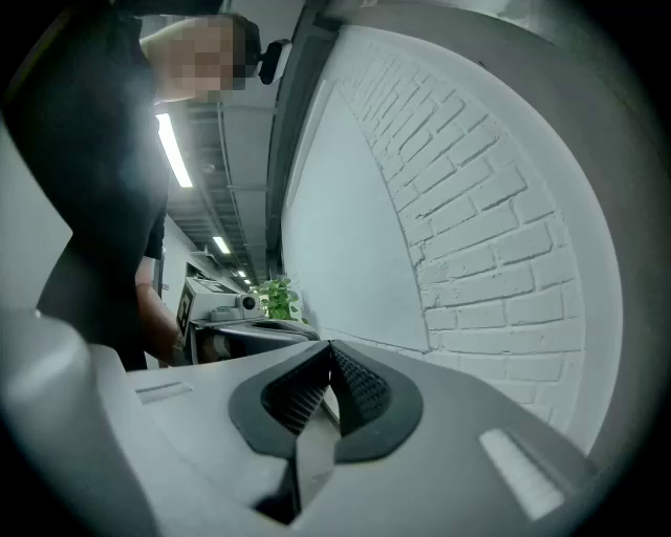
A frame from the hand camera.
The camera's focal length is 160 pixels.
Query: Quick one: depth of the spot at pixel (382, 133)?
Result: 0.457 m.
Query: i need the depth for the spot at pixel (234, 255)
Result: Approximately 3.483 m.
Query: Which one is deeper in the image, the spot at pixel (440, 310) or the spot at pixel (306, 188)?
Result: Looks like the spot at pixel (306, 188).
